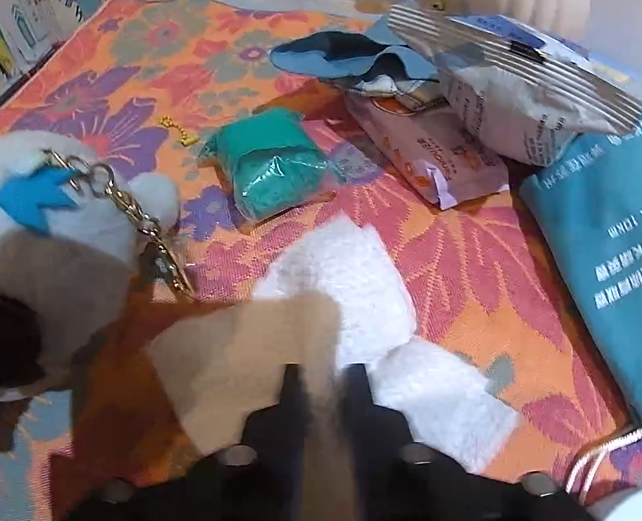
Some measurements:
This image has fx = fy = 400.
How far from the camera would you say the point at (237,186) is?
0.155 m
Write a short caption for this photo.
A dark gripper reaches toward white pads on a bright floral cloth.
Tell me the distance from the viewpoint to the point at (637,88).
0.241 m
Say the depth of the point at (211,438).
0.117 m
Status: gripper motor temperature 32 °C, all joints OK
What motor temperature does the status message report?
32 °C
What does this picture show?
It shows an orange floral cloth with soft white squares, a green bundle in clear wrapping, several packets and a plush toy with a gold-coloured clasp, with a black gripper in the foreground.
For this image, determine the depth of the white paper towel at (340,283).
0.142 m
